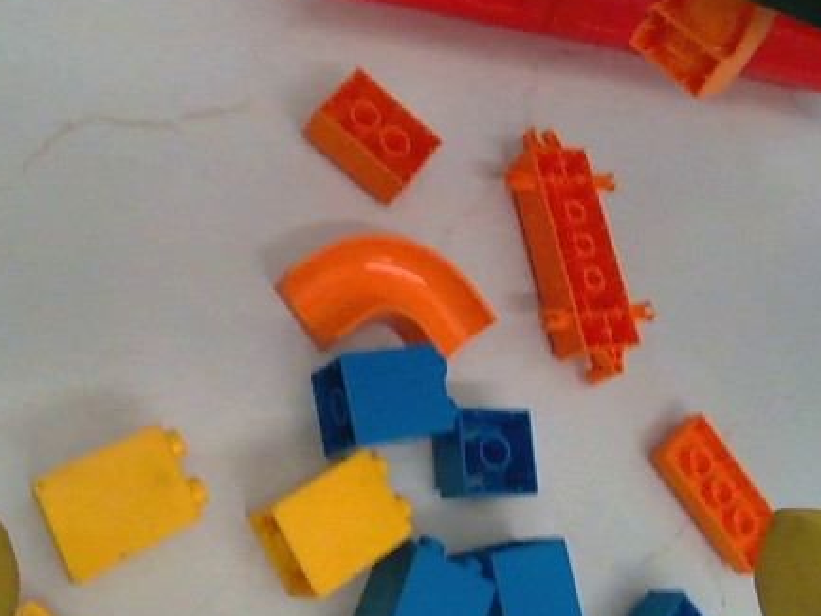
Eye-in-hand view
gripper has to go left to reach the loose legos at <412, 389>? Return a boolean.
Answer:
false
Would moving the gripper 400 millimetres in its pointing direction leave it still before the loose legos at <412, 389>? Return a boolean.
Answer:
false
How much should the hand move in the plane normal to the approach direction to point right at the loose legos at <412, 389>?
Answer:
11 millimetres to the right, 78 millimetres down
